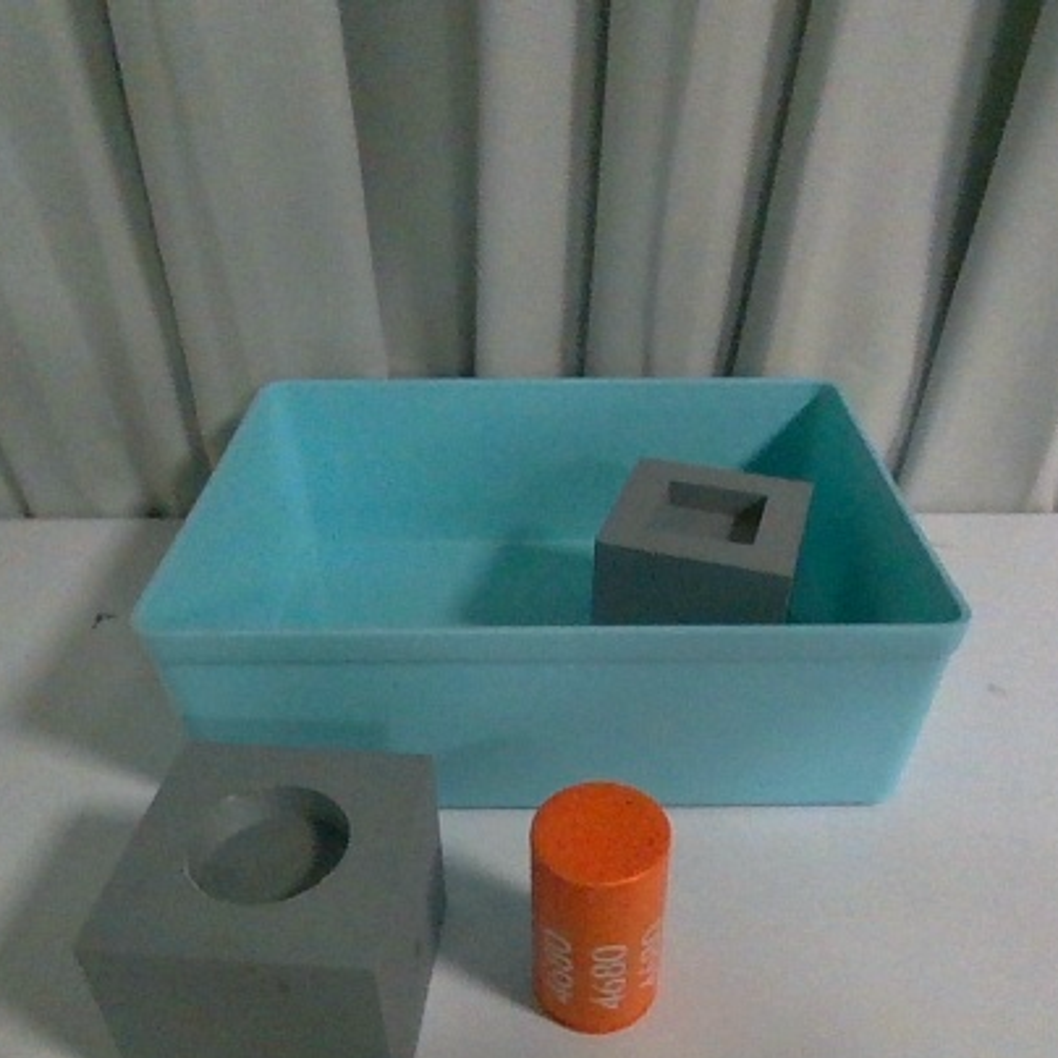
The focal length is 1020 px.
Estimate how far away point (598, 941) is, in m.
0.330
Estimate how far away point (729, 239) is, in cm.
55.2
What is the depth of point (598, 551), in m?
0.465
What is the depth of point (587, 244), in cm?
56.0
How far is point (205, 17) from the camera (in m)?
0.458
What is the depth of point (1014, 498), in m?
0.653
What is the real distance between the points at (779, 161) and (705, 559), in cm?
21.3
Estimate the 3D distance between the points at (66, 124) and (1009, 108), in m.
0.470
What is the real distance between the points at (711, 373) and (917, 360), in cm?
12.8
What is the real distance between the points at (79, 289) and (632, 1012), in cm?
45.4
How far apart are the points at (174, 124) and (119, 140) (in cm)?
3.9
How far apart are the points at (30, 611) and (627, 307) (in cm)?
40.0
